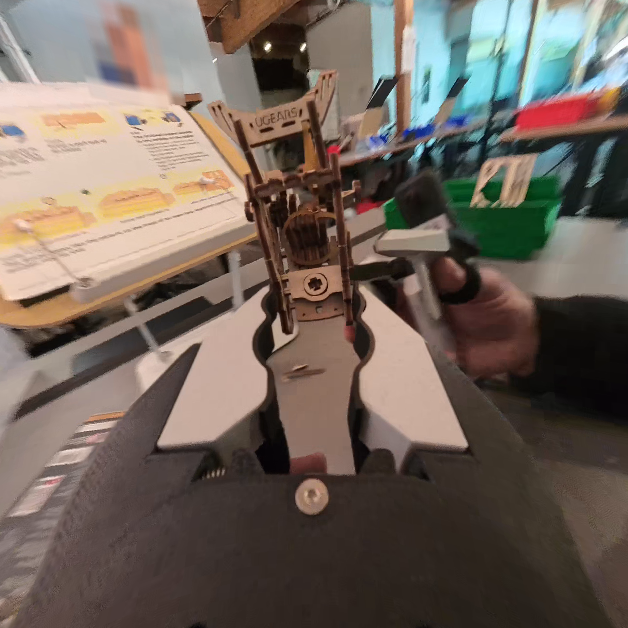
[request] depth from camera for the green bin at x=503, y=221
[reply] Depth: 17.7 inches.
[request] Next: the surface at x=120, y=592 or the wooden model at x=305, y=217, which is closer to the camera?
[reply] The surface at x=120, y=592.
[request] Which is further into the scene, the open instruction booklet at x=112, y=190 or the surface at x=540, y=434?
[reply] The farther one is the open instruction booklet at x=112, y=190.
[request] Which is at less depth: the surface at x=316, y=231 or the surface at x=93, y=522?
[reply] The surface at x=93, y=522 sits closer.
